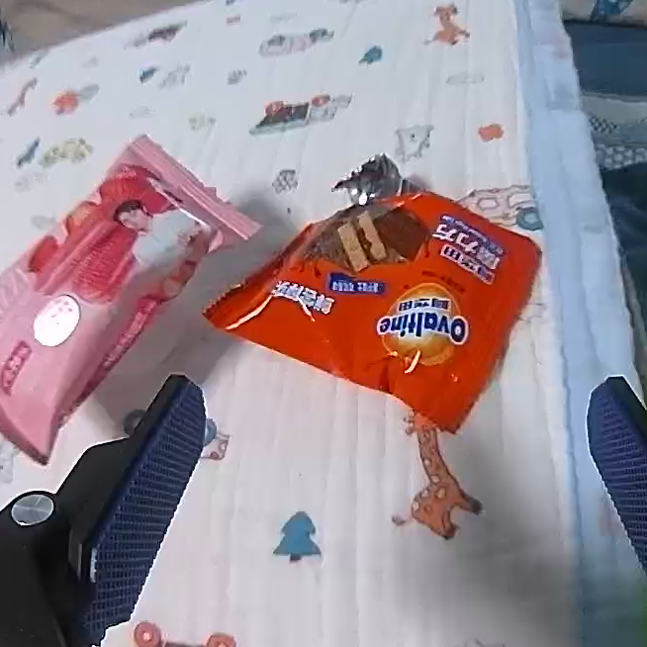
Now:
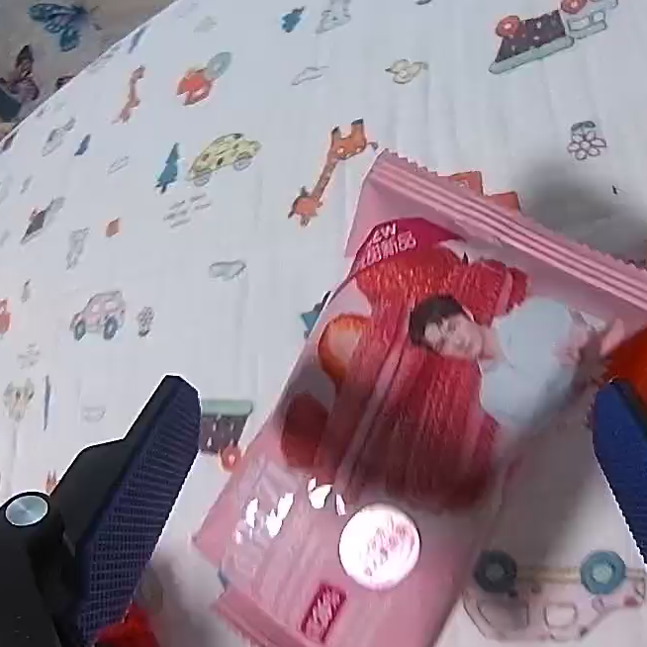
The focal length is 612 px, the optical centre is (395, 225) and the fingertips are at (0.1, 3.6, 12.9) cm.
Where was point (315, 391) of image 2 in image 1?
[56, 235]
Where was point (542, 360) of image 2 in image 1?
[169, 236]
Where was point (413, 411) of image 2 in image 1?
[99, 249]
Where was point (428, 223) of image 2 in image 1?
[146, 169]
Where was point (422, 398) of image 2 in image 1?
[106, 244]
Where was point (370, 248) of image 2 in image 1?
[112, 174]
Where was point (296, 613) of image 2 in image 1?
[1, 362]
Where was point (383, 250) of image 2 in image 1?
[117, 176]
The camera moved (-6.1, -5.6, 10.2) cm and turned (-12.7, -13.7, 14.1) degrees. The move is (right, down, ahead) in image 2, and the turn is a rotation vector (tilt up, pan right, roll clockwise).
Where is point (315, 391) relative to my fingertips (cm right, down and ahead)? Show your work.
Same point in image 1: (56, 235)
Lens distortion: noticeable, but triangulation still works here
Corrected for the turn = (56, 235) rotated by (12.7, 13.7, -14.1) degrees = (221, 163)
Disparity in y = 163 - 391 = -228 px
Pixels from centre = 163 - 225 = -62 px
Depth = (focal length * move down - pixels from centre * move ahead) / disparity = (612 * (-5.6) - (-62) * 10.2) / (-228) = (-3427.2 - (-632.4)) / (-228) = -2794.8 / (-228) = 12.3 cm
Right of the camera: about -1.7 cm
Down from the camera: about 3.5 cm
Offset = (right, down, depth) - fingertips = (-1.7, 3.5, 12.3) - (0.1, 3.6, 12.9) = (-1.8, -0.1, -0.6) cm
Between the fingers? yes
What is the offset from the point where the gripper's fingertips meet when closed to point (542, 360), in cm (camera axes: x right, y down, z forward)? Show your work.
Same point in image 1: (169, 236)
Lens distortion: too large to triangulate
Depth by eye: about 11.7 cm
Right of the camera = (x - centre x) * depth / focal length = (542 - 395) * 11.7 / 612 = 2.8 cm
Down from the camera = (y - centre y) * depth / focal length = (360 - 225) * 11.7 / 612 = 2.6 cm
Offset = (right, down, depth) - fingertips = (2.8, 2.6, 11.7) - (0.1, 3.6, 12.9) = (2.7, -1.0, -1.2) cm
Between the fingers? maybe
